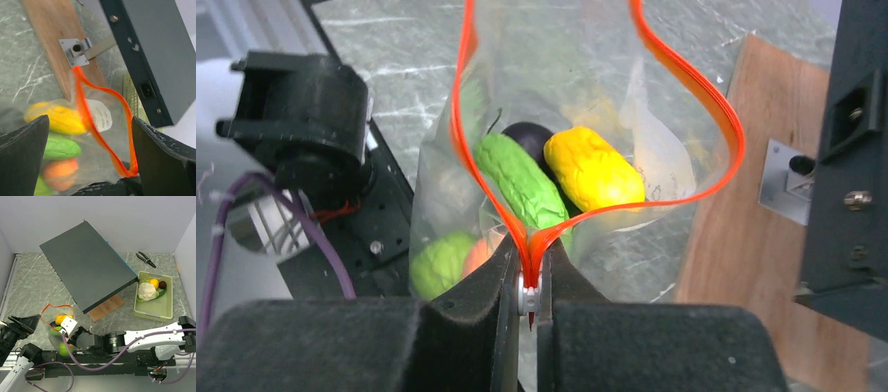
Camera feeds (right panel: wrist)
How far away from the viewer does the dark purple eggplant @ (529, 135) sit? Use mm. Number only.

290

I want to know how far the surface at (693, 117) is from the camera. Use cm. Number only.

46.3

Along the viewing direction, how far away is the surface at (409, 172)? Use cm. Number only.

37.3

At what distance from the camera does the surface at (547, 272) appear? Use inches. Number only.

3.8

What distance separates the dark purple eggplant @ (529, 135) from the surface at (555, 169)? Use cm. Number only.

4.3

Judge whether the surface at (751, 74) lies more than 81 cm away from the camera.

no

